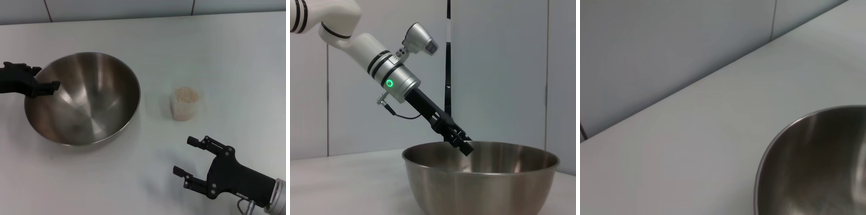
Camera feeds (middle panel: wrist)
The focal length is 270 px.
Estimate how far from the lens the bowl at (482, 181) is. Around 314 mm
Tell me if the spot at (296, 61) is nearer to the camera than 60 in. Yep
